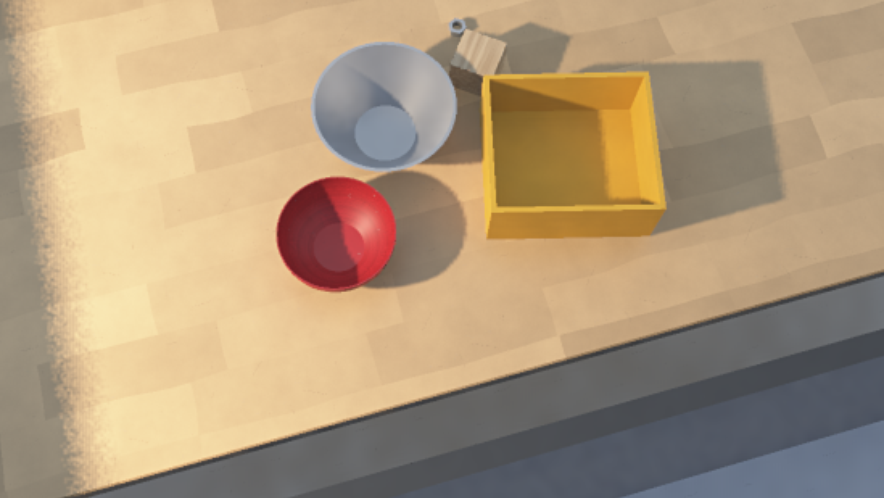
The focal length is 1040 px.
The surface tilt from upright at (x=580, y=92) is 0 deg.
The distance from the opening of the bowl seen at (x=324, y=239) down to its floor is 4.8 centimetres.
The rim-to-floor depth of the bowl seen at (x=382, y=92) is 6.9 centimetres.
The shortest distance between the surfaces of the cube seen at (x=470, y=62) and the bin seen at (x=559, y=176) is 1.2 centimetres.
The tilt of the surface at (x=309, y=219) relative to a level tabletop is 39 deg.
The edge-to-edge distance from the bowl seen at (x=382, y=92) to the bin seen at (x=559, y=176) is 3.0 centimetres.
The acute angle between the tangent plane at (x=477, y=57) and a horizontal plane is 0 deg.
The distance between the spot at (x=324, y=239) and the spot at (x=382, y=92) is 18.5 centimetres.
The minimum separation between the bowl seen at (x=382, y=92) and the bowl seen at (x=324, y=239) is 1.4 centimetres.
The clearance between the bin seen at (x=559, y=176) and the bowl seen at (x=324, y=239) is 9.8 centimetres.
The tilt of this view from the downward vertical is 19 deg.
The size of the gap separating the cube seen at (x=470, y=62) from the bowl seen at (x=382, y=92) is 2.5 centimetres.
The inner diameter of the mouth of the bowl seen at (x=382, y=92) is 15.1 centimetres.
